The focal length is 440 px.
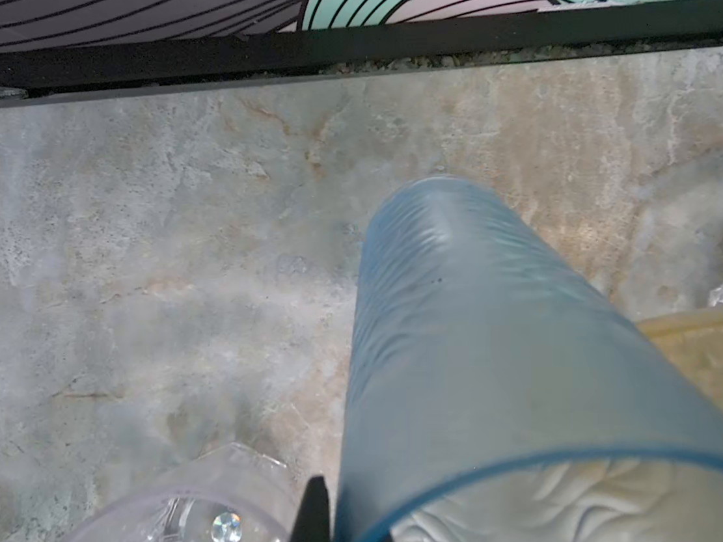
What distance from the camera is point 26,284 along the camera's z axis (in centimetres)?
20.3

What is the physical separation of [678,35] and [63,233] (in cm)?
37.4

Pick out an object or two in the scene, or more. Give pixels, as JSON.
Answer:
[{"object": "small clear glass", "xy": [192, 537]}, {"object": "tall blue glass", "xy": [496, 361]}]

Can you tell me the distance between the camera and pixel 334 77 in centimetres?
23.4

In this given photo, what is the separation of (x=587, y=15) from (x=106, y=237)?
1.003ft

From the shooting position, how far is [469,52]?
26.0cm

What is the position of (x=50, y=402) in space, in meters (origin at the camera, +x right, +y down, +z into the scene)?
(-0.145, 0.057, 0.198)

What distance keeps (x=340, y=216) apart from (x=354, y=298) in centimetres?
4.0

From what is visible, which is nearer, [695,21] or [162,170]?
[162,170]

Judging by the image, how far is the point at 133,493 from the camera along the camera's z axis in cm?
19.6

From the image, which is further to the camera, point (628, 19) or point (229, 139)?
point (628, 19)

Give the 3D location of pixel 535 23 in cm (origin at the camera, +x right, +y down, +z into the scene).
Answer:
(10.6, -14.3, 27.1)

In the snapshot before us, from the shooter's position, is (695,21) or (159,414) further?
(695,21)

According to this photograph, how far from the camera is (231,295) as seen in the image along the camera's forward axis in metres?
0.213

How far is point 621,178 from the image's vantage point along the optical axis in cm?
24.4

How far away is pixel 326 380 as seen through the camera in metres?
0.214

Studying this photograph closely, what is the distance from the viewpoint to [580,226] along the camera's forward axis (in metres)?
0.238

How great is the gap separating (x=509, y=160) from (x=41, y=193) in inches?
9.49
